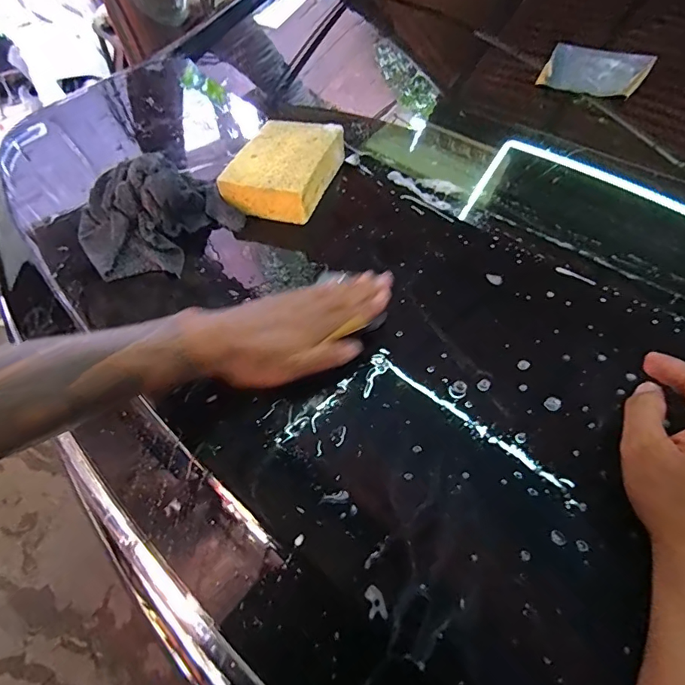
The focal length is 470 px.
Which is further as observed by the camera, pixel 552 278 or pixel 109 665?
pixel 109 665

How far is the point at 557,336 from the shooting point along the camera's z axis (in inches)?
16.79

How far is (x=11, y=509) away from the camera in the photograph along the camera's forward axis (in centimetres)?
154.0

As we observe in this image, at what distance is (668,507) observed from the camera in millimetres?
287

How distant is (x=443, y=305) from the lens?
452 millimetres

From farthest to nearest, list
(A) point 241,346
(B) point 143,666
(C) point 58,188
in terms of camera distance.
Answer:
1. (C) point 58,188
2. (B) point 143,666
3. (A) point 241,346

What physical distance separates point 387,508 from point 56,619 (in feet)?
4.84

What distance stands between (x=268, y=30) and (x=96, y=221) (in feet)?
3.14

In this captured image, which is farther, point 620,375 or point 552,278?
point 552,278

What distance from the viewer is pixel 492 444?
36.3cm

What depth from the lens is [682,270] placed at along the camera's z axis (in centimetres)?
47.3

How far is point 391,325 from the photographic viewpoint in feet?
1.41

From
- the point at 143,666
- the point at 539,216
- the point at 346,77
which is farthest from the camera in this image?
the point at 346,77

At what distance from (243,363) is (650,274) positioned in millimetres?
418

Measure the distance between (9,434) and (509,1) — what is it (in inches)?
79.90

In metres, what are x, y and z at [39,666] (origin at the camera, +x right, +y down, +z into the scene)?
(-0.825, 0.882, 1.267)

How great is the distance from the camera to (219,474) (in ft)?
1.23

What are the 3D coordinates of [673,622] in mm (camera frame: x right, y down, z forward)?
(186, 157, 261)

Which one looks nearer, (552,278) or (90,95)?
(552,278)

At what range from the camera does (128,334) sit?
1.170ft

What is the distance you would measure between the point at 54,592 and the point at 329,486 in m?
1.47

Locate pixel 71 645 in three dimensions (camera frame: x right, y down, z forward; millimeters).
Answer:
(-751, 838, 1287)

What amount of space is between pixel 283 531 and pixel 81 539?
4.739 feet
